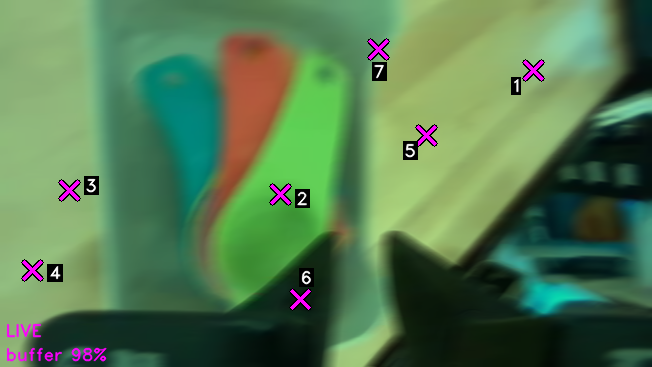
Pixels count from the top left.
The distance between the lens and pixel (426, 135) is 0.307 m.
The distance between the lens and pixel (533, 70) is 0.384 m.
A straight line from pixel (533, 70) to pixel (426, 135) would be 0.190 m long.
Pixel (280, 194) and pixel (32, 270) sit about 0.141 m from each other.
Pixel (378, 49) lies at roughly 0.192 m from the camera.
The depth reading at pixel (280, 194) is 0.153 m.
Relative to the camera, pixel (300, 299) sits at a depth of 0.063 m.
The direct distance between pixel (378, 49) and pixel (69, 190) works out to 0.187 m.
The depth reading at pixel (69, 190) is 0.175 m.
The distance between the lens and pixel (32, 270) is 0.171 m.
